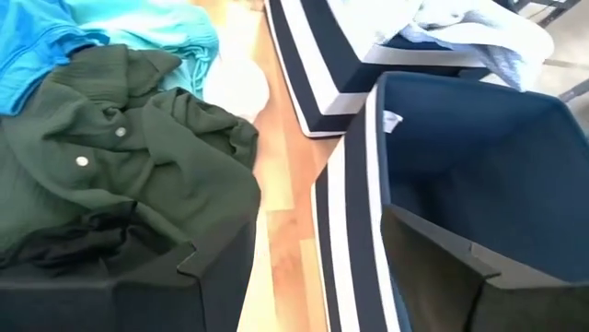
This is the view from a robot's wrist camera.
Would you say the cloth at [41, 36] is left or right of the gripper?
A: left
B: right
Answer: A: left
In image terms, is the garment at [111, 142] left of the end effector?
A: No
B: Yes
Answer: B: Yes
How far forward of the tool tip is the cloth at [41, 36], along the tool axis?
A: 14.7 cm
B: 27.7 cm
Answer: B: 27.7 cm
Hand frame: the cloth at [41, 36]'s up/down offset from the tool axis?
A: 7.7 cm down
B: 7.7 cm up
Answer: B: 7.7 cm up
How far should the end effector advance along its axis to be level with the garment at [111, 142]?
A: 17.5 cm
B: 25.0 cm
Answer: B: 25.0 cm
